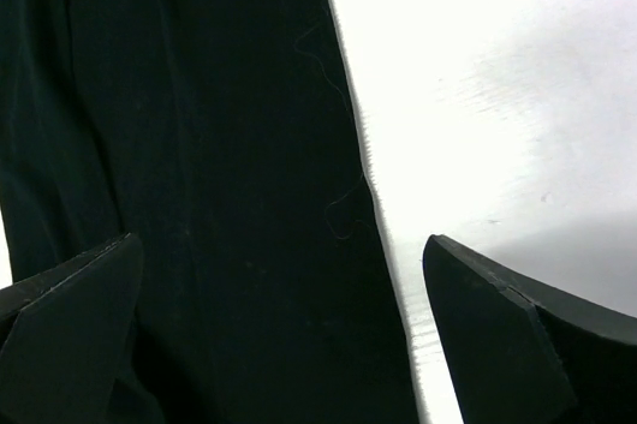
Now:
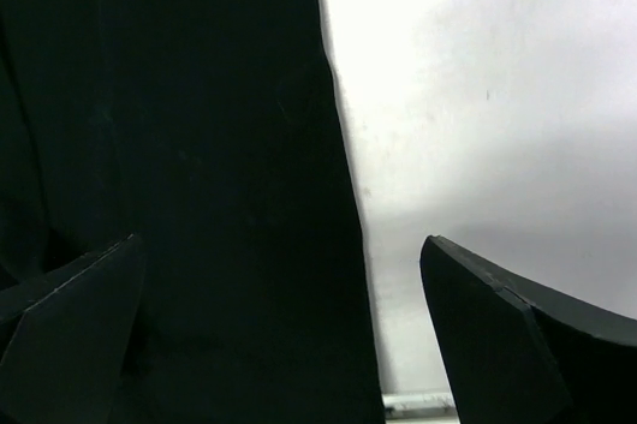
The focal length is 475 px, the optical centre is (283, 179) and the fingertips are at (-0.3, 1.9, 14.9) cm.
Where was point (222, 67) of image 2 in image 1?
[282, 194]
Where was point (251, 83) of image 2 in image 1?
[305, 207]
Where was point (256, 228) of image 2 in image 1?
[312, 328]
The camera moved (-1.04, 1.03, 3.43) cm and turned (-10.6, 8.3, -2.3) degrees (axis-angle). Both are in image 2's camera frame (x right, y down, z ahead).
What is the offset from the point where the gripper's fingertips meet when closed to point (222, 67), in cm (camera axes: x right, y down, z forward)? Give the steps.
Match in image 1: (282, 194)
Lens distortion: small
Corrected for the turn = (282, 194) rotated by (10.6, -8.3, 2.3) degrees = (213, 104)
Parallax in y = 104 - 67 = 37 px
Pixels from centre = 104 - 179 = -75 px
Depth = (focal length · move down - pixels from centre · move ahead) / parallax = (475 · 1.03 - (-75) · 3.43) / 37 = (489.25 - (-257.25)) / 37 = 746.5 / 37 = 20.2 cm
Right of the camera = (x - centre x) · depth / focal length = (222 - 283) · 20.2 / 475 = -2.6 cm
Down from the camera = (y - centre y) · depth / focal length = (67 - 179) · 20.2 / 475 = -4.8 cm
From the fingertips = (right, down, depth) - fingertips = (-2.6, -4.8, 20.2) - (-0.3, 1.9, 14.9) = (-2.3, -6.7, 5.3) cm
Between the fingers? no
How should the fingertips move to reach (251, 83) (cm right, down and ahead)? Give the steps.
Match in image 1: (305, 207)
Lens distortion: small
Corrected for the turn = (305, 207) rotated by (10.6, -8.3, 2.3) degrees = (236, 118)
Parallax in y = 118 - 83 = 35 px
Pixels from centre = 118 - 179 = -61 px
Depth = (focal length · move down - pixels from centre · move ahead) / parallax = (475 · 1.03 - (-61) · 3.43) / 35 = (489.25 - (-209.23)) / 35 = 698.48 / 35 = 20.0 cm
Right of the camera = (x - centre x) · depth / focal length = (251 - 283) · 20.0 / 475 = -1.3 cm
Down from the camera = (y - centre y) · depth / focal length = (83 - 179) · 20.0 / 475 = -4.0 cm
From the fingertips = (right, down, depth) - fingertips = (-1.3, -4.0, 20.0) - (-0.3, 1.9, 14.9) = (-1.0, -5.9, 5.1) cm
Between the fingers? no
